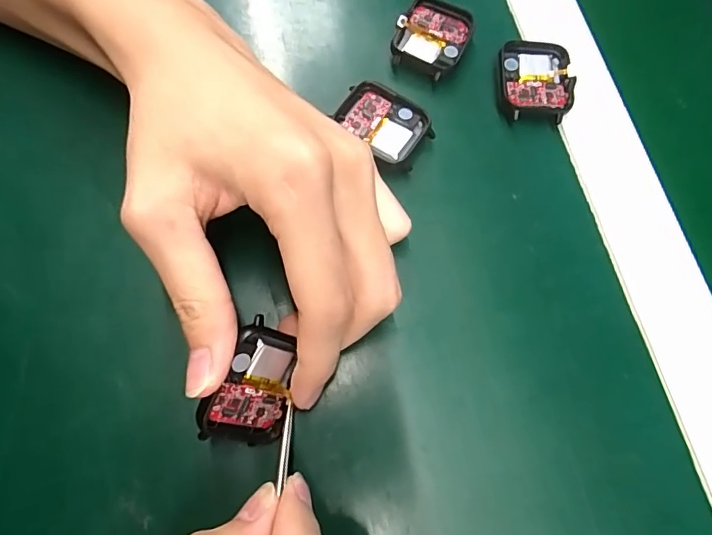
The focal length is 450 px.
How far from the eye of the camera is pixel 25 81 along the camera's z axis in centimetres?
23.5

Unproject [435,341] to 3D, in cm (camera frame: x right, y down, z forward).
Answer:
(3.5, 3.3, 20.2)

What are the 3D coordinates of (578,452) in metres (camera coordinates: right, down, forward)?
(0.093, 0.077, 0.190)

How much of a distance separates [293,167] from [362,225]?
35 millimetres

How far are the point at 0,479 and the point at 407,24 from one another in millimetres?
277

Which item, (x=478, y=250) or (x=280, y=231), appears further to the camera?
(x=478, y=250)

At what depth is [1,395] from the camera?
0.186 meters

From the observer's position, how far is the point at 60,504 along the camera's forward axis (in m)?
0.177

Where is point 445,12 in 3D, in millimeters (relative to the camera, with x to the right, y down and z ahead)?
(48, -138, 246)

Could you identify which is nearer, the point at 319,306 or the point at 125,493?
the point at 319,306

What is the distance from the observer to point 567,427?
7.59 inches

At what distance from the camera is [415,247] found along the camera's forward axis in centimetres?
21.4

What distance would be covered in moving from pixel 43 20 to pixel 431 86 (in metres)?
0.181

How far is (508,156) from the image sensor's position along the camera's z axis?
230 millimetres

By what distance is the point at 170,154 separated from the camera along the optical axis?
15.7cm

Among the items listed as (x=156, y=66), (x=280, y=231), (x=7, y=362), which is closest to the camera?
(x=280, y=231)

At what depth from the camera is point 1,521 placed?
17.3 cm

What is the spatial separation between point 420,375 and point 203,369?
0.090m

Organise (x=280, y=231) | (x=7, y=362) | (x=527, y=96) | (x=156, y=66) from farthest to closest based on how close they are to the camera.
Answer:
1. (x=527, y=96)
2. (x=7, y=362)
3. (x=156, y=66)
4. (x=280, y=231)

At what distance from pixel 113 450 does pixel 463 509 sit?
0.141m

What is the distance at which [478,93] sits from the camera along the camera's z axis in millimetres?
237

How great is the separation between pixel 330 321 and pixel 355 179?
0.164ft
